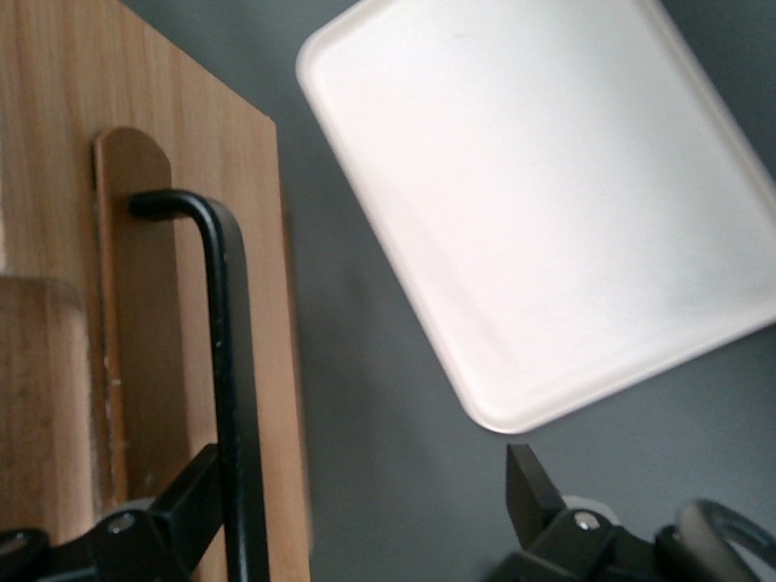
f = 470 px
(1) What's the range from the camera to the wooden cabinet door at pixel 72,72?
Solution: 14.5cm.
